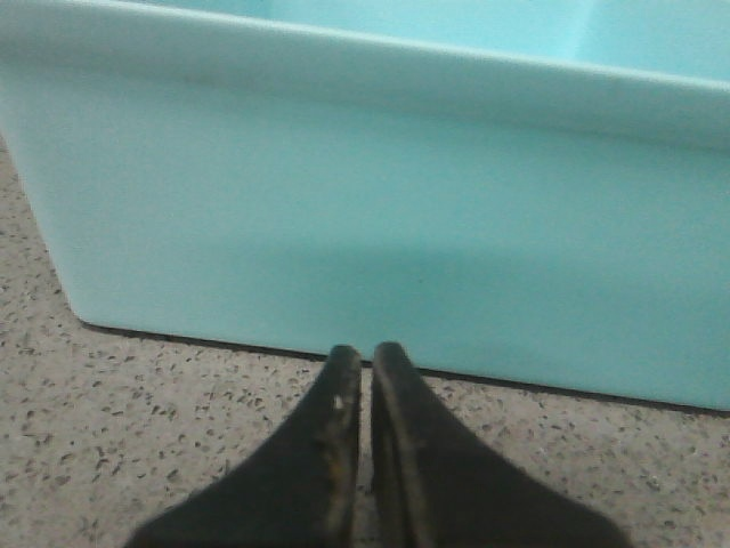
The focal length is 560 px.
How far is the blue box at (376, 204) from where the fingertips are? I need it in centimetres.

approx. 5.0 centimetres

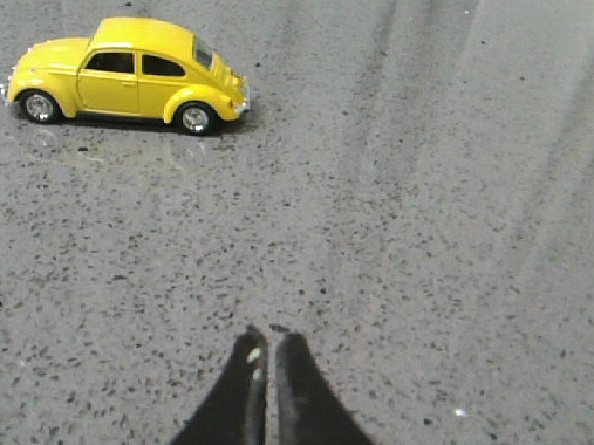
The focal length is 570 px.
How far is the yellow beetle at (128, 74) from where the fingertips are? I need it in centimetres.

approx. 17.9 centimetres

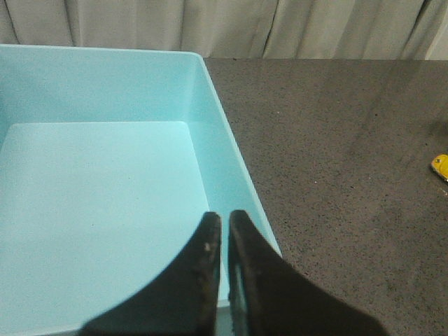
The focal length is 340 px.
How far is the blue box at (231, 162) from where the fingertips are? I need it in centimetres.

approx. 19.0 centimetres

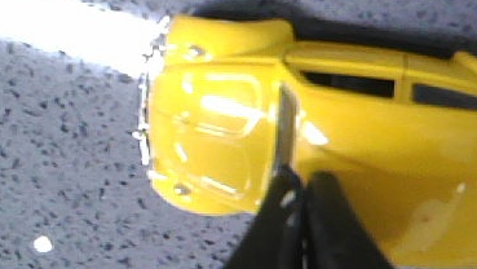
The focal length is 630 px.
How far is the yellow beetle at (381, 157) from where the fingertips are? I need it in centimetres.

approx. 1.9 centimetres

